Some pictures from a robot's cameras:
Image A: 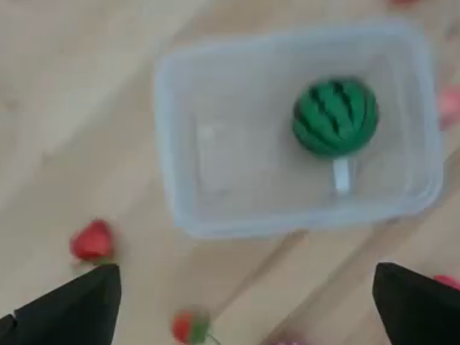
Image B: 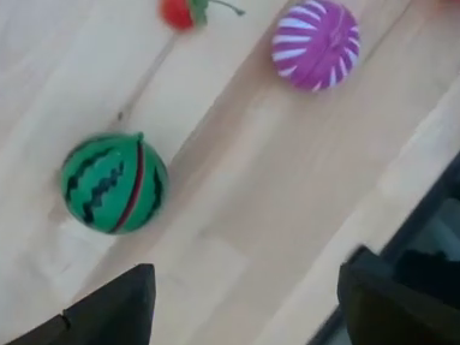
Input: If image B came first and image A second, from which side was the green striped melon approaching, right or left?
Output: left
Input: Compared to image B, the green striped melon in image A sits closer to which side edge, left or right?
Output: right
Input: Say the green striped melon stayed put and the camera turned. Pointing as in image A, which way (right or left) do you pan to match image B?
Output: right
